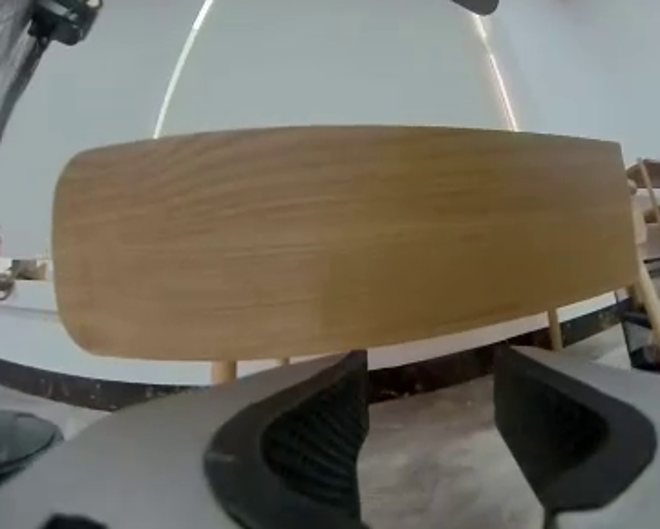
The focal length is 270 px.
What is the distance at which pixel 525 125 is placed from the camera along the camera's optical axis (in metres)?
1.08

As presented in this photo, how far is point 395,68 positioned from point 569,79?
1.05m

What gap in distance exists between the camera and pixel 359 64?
45.07 inches

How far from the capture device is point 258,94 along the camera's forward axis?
1.13 metres

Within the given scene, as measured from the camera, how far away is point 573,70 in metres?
0.96

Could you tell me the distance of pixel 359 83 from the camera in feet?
3.72

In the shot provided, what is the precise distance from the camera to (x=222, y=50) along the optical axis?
1.16 m

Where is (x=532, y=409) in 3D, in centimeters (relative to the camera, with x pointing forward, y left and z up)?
(7.4, -6.5, -5.4)

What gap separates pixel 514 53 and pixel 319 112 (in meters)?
1.20

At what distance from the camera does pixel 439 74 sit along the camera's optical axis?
114.6 centimetres

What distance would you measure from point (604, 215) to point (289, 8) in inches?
69.99

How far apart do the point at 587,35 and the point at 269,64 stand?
2.32 metres

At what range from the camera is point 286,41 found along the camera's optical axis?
3.821 feet

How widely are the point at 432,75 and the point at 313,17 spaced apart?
0.73 m

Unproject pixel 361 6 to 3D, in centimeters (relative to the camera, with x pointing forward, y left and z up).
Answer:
(119.9, -5.4, 145.1)

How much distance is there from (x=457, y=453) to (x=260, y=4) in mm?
2026

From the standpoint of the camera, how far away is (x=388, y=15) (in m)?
1.19

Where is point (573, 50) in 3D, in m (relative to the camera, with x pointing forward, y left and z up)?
(0.980, -1.479, 1.414)
